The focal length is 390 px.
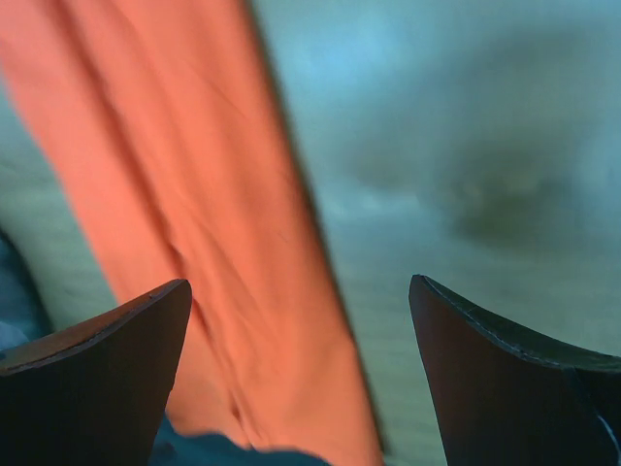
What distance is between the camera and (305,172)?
7.54 inches

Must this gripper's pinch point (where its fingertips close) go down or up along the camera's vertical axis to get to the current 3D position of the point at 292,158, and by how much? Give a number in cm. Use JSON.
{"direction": "up", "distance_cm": 5.8}

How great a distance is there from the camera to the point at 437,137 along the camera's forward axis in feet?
0.502

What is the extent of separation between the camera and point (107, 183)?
0.259 m

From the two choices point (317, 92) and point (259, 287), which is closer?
point (317, 92)

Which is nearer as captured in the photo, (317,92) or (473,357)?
(473,357)

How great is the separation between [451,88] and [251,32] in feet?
0.302

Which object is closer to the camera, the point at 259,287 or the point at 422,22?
the point at 422,22

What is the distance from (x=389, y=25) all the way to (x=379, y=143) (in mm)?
45

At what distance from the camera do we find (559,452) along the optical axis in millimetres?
63

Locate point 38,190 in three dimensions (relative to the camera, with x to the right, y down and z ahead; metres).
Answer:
(-0.248, -0.041, 0.343)

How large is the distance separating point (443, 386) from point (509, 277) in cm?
7.2

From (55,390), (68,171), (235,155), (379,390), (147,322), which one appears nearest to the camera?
(55,390)

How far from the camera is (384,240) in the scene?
18.5cm

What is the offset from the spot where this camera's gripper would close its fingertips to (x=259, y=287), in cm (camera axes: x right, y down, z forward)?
(-2.7, 1.3, 8.6)

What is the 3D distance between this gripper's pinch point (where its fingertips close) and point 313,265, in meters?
0.062

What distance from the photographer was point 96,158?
0.254 metres

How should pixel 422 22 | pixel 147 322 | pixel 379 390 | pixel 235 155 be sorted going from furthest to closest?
pixel 379 390 > pixel 235 155 > pixel 422 22 > pixel 147 322

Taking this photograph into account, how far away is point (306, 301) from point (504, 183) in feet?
0.403

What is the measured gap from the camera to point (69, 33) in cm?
22.6

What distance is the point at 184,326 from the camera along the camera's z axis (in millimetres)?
142

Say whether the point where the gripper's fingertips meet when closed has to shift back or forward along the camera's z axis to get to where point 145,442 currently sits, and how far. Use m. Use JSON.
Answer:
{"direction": "back", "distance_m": 0.041}

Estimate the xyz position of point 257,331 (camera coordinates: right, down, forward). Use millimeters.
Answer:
(-37, 64, 256)

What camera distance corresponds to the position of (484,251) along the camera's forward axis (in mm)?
163

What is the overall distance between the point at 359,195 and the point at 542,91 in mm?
83

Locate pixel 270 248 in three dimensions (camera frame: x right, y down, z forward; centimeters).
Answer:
(-2.4, 0.7, 21.7)

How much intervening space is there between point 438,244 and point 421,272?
0.058ft
